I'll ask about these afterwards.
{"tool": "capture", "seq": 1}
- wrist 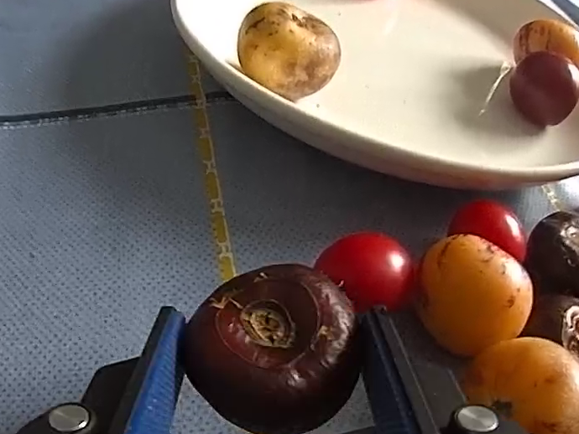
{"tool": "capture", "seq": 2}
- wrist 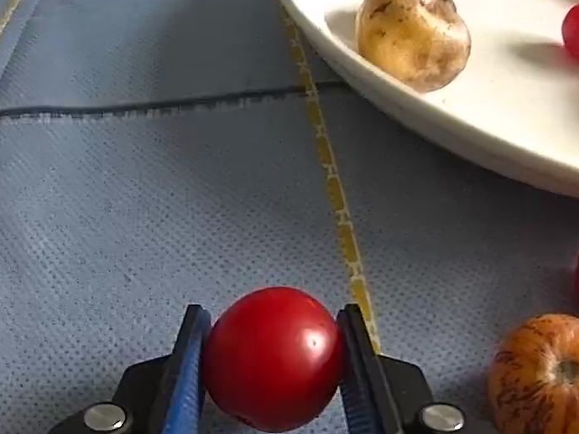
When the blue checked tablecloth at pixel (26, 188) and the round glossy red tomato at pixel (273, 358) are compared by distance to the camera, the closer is the round glossy red tomato.
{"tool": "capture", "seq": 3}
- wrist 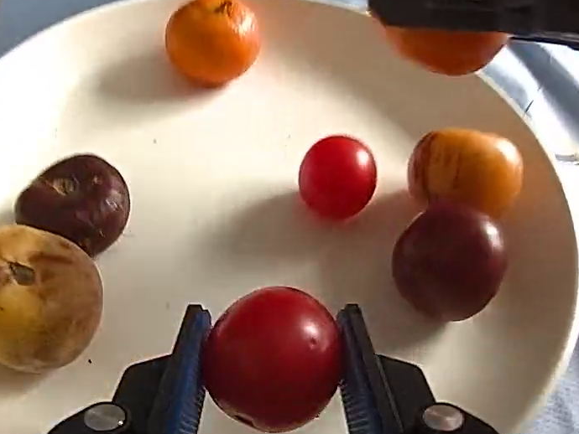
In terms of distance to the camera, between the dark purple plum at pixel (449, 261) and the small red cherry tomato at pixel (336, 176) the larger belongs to the small red cherry tomato.
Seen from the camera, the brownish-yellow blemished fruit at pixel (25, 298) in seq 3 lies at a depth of 127 millimeters.
